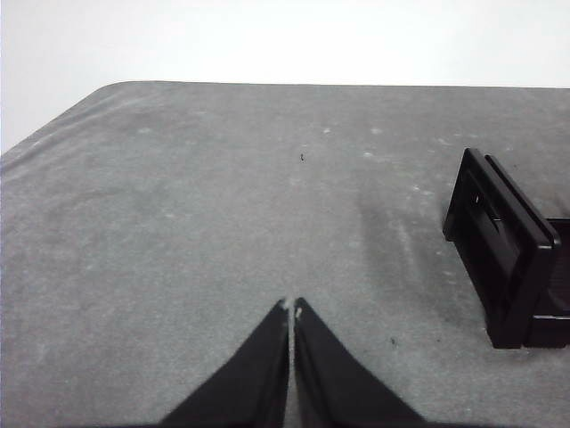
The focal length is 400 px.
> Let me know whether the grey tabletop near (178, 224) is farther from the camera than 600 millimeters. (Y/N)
N
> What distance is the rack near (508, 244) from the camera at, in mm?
The rack near (508, 244) sits about 249 millimeters away.
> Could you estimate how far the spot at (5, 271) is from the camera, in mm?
The depth is 311 millimeters.
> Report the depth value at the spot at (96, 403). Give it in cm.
22.2 centimeters or so.
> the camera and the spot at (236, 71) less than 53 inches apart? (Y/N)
Y
